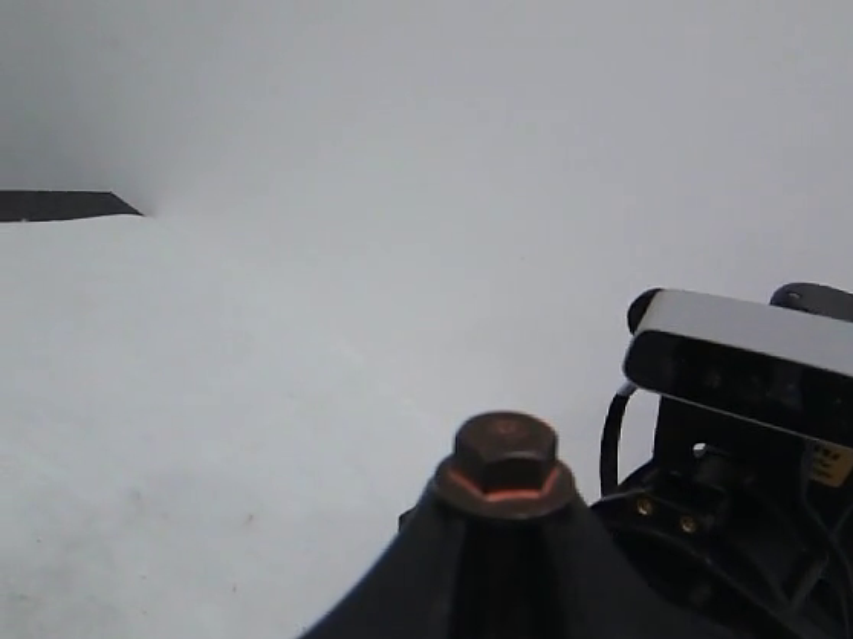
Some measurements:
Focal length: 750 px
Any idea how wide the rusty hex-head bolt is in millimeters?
14 mm
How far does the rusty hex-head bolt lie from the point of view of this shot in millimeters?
101 mm
